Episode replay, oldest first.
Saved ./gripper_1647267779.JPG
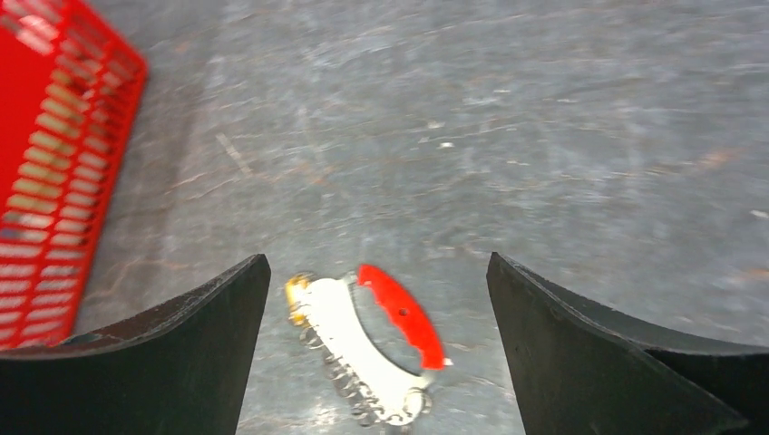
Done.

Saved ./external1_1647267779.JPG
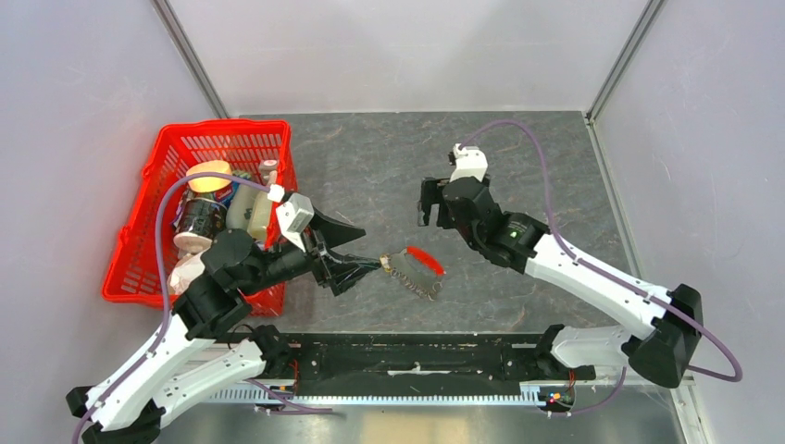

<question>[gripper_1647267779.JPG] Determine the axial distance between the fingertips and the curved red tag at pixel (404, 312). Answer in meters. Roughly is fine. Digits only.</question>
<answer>0.08</answer>
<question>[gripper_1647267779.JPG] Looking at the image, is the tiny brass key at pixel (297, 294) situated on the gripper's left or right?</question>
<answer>left</answer>
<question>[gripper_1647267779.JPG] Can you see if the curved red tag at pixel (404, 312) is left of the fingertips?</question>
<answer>no</answer>
